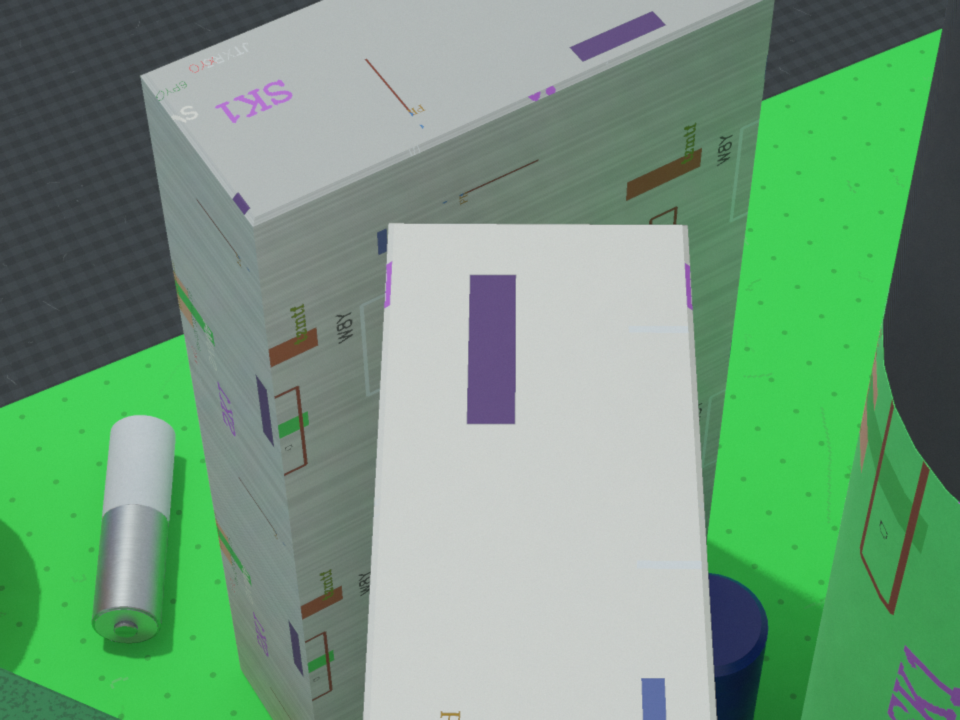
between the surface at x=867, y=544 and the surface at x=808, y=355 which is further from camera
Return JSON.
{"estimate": "surface at x=808, y=355"}
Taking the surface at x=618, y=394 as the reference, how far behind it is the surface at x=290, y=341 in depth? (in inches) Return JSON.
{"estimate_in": 2.2}
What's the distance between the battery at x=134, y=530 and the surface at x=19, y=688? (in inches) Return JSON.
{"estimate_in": 2.2}
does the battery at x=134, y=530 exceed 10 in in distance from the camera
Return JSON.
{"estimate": true}
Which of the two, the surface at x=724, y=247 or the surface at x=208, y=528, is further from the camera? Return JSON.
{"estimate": "surface at x=208, y=528"}
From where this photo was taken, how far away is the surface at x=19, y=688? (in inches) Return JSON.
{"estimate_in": 17.1}
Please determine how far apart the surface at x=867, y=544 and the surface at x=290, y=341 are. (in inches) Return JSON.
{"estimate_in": 3.7}
